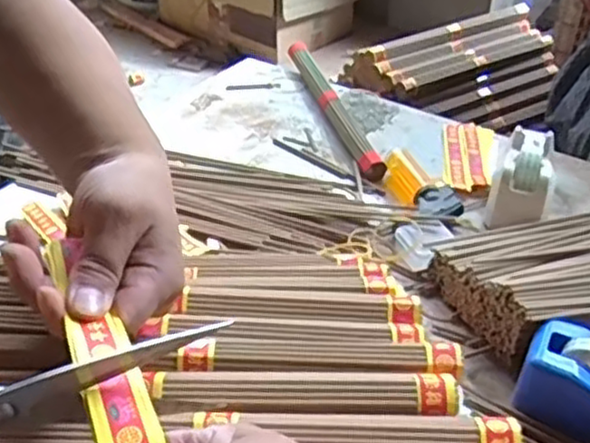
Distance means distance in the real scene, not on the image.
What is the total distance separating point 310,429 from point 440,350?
3.86 inches

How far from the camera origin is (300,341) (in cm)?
44.1

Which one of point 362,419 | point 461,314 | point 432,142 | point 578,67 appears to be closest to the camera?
point 362,419

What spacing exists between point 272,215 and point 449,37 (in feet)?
1.880

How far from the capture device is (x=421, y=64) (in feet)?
3.549

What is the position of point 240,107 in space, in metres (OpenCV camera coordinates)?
(-0.063, -0.131, 0.839)

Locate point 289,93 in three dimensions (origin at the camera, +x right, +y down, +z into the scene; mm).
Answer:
(-6, -152, 871)

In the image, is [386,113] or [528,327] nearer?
[528,327]

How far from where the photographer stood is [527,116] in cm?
107.8

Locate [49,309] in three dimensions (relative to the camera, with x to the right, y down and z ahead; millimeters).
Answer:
(-124, 44, 370)

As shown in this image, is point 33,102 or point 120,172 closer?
point 120,172

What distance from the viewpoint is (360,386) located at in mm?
401

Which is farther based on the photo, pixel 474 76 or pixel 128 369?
pixel 474 76

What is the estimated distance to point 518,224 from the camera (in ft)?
2.072

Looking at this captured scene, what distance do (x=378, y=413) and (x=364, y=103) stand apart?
1.734ft

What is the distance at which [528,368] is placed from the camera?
0.473 metres

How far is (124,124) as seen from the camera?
466 mm

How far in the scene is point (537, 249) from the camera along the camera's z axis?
22.56 inches

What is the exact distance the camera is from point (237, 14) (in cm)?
193.8

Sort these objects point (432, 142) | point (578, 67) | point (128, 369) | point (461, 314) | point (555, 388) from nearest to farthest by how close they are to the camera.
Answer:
point (128, 369) → point (555, 388) → point (461, 314) → point (432, 142) → point (578, 67)

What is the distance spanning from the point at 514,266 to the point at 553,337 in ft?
0.265

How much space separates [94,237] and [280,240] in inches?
10.16

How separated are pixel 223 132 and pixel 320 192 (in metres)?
0.162
